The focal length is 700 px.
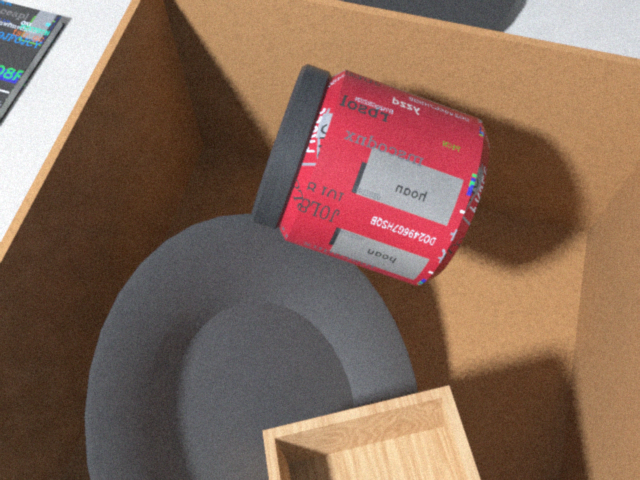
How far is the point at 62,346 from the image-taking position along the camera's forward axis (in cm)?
38.1

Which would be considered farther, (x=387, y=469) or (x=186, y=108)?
(x=186, y=108)

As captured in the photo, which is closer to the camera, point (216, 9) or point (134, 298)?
point (134, 298)

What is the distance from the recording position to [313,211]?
31.1 centimetres

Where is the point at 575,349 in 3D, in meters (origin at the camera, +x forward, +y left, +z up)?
(0.454, -0.167, -0.071)

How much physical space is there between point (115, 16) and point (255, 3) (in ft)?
0.865

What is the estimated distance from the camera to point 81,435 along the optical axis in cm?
43.4

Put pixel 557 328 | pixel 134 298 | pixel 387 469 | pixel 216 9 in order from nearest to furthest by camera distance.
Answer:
1. pixel 134 298
2. pixel 387 469
3. pixel 216 9
4. pixel 557 328

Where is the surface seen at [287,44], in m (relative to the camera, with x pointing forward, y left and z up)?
(0.407, 0.019, 0.115)

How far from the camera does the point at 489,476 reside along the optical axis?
421 millimetres

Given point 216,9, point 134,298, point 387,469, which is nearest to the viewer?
point 134,298

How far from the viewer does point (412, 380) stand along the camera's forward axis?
40.2 cm

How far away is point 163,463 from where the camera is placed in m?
0.292

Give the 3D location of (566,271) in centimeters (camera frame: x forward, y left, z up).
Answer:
(48.2, -17.1, -2.2)

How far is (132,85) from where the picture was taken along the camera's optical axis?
0.390 meters

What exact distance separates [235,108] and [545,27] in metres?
0.287

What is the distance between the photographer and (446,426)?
0.316 metres

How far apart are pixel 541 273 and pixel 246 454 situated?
0.842 ft

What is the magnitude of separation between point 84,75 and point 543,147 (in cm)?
36.9

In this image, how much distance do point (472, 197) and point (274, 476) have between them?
148 millimetres

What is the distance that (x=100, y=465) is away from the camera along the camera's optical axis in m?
0.267

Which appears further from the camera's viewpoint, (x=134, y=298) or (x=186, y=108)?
(x=186, y=108)

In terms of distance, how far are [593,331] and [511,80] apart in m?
0.161
